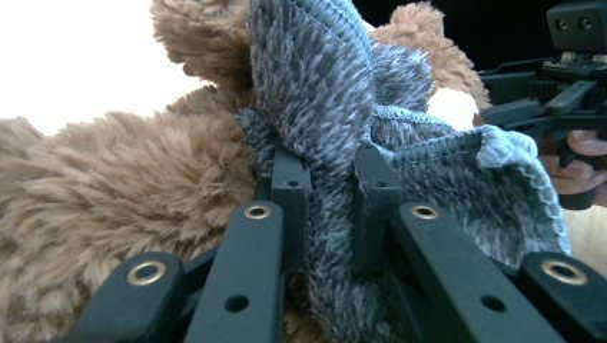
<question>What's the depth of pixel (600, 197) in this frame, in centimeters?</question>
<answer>23.2</answer>
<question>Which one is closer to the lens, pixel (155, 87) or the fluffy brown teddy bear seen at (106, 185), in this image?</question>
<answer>fluffy brown teddy bear seen at (106, 185)</answer>
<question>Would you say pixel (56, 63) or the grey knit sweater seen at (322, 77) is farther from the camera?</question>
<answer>pixel (56, 63)</answer>
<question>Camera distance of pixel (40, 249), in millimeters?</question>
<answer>92</answer>
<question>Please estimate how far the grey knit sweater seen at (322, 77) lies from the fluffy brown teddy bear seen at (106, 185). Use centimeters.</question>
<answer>7.6</answer>
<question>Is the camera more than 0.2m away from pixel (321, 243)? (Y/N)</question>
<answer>N</answer>
